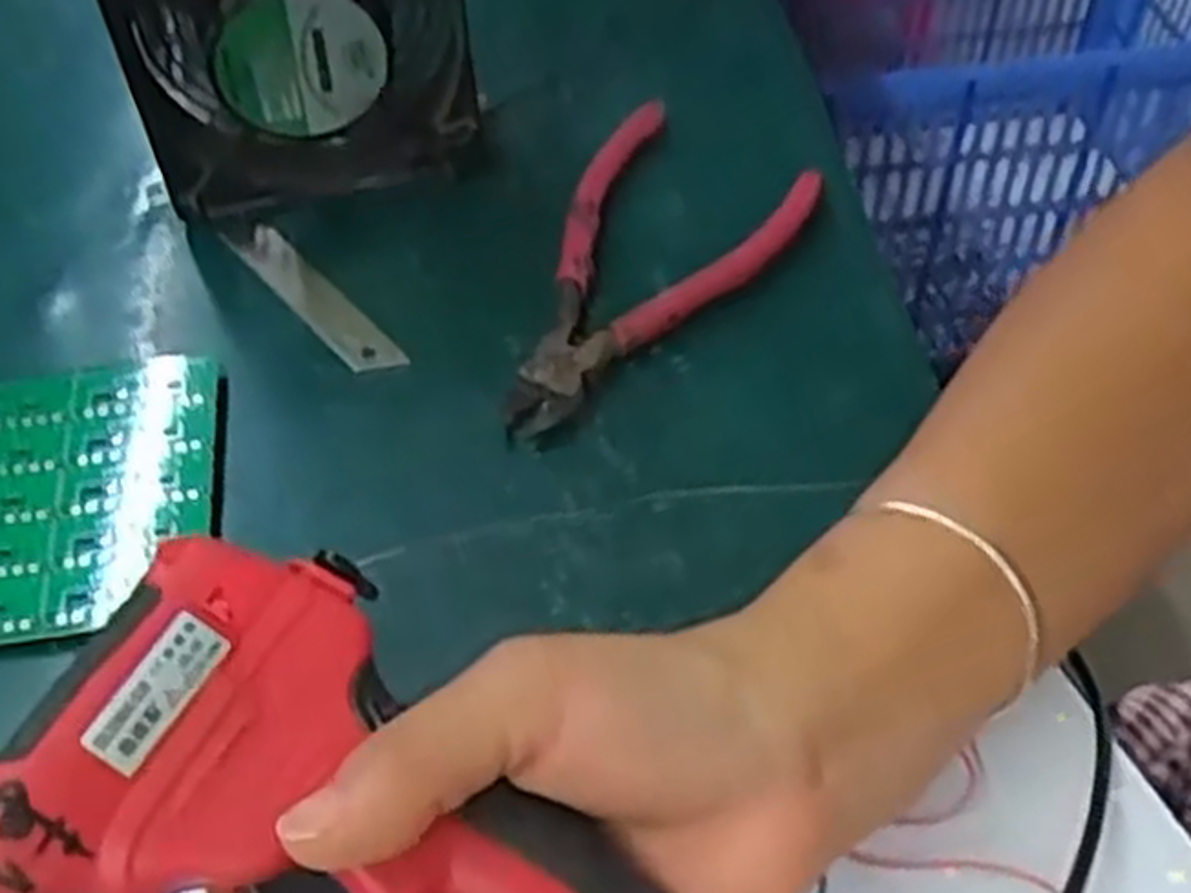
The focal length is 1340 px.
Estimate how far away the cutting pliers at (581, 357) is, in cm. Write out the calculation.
Edge pixels: (533, 440), (803, 172)
True size across the view ≈ 13.4 cm
Size in pixels = √((803 − 533)² + (440 − 172)²) = 380 px
Distance from the camera = focal length × true size ÷ size in pixels = 1340 × 13.4 ÷ 380 = 47.3 cm
